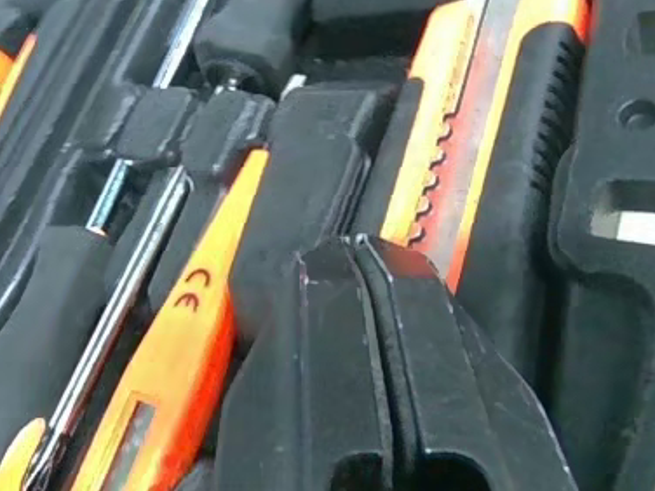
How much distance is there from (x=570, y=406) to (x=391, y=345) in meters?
0.027

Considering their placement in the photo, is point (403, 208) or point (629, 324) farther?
point (403, 208)

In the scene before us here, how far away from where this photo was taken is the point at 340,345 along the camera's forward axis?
0.068 metres

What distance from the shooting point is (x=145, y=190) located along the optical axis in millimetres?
148

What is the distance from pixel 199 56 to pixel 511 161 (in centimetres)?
7.9

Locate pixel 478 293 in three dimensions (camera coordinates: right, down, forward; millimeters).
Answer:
(20, 6, 94)

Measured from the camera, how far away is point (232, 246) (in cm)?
12.3

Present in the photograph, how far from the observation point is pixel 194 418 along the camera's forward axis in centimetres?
11.1

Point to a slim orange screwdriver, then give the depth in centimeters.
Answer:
(169, 389), 11.3 centimeters

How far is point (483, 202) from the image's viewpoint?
0.331ft

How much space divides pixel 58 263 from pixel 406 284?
8.4 centimetres

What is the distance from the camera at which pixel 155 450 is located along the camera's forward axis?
0.108 m

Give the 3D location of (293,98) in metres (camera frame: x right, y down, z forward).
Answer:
(-0.006, -0.028, 0.130)

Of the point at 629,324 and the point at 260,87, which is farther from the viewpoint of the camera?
the point at 260,87

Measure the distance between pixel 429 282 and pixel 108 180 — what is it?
0.303ft

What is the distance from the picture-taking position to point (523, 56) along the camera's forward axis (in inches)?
4.33

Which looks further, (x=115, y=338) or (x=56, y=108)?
(x=56, y=108)

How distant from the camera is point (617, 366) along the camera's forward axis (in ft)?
0.272

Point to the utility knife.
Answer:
(492, 100)
